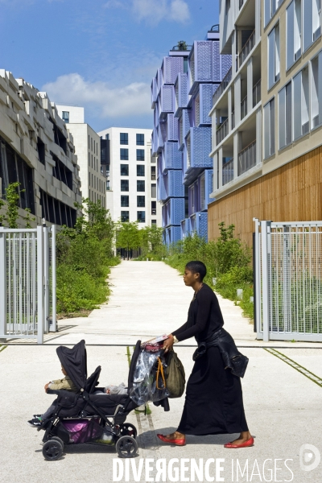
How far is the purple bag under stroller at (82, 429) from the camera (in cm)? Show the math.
Endpoints: (66, 431), (102, 429)
Physical size: about 31.5 cm
Size in the image = sqrt((102 - 66)^2 + (431 - 429)^2) = 36 px
Focal length: about 640 px
Distance = focal length * physical size / size in the image = 640 * 31.5 / 36 = 560.0 cm
